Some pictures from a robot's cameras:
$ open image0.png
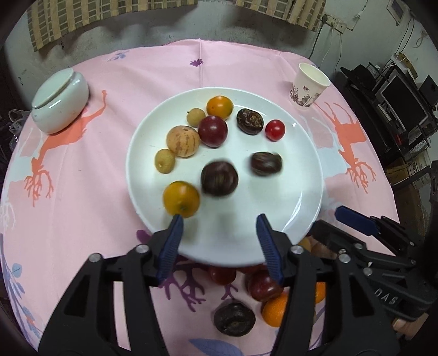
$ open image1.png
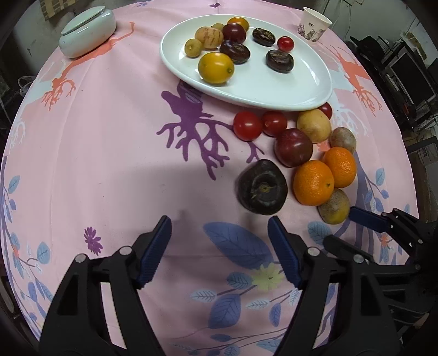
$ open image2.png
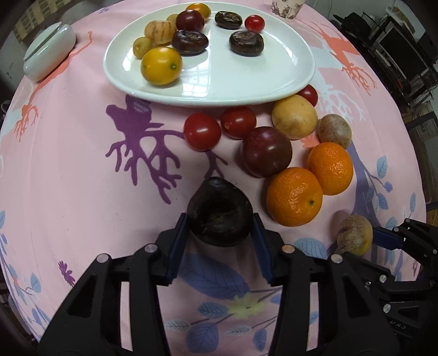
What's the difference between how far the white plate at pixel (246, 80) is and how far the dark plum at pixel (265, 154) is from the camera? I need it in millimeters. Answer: It's 42 millimeters farther away.
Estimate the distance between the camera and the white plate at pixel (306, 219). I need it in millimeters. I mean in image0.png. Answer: Roughly 177 millimeters.
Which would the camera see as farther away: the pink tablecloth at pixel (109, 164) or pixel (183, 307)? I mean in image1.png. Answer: It would be the pink tablecloth at pixel (109, 164).
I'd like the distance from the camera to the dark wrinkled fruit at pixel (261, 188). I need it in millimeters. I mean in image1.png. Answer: Maybe 142 millimeters.
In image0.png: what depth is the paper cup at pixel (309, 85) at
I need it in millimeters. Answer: I'd estimate 246 millimeters.
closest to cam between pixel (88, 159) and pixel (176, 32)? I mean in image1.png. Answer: It looks like pixel (88, 159) is nearer.
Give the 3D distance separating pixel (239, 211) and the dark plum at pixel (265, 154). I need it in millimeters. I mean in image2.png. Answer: Best guess: 43 millimeters.
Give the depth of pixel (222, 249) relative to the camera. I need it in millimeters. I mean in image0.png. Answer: The camera is 163 millimeters from pixel (222, 249).
